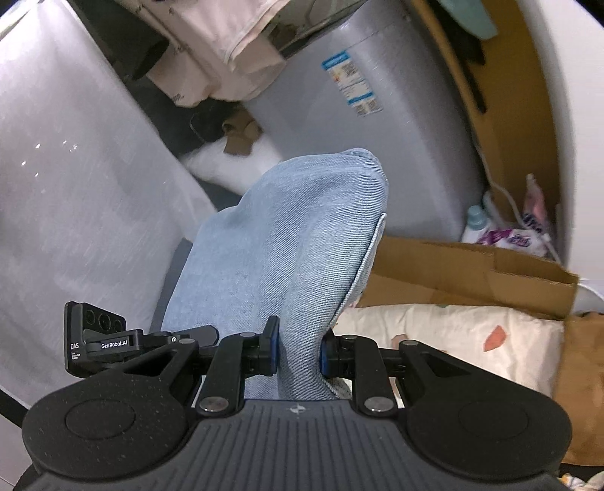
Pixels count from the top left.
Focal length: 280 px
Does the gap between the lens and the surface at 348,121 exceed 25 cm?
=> yep
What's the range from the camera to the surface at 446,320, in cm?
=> 69.3 cm
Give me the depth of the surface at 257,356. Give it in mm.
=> 92 mm
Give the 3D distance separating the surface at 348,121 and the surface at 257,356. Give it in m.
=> 0.569 m
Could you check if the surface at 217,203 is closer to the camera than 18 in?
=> nope
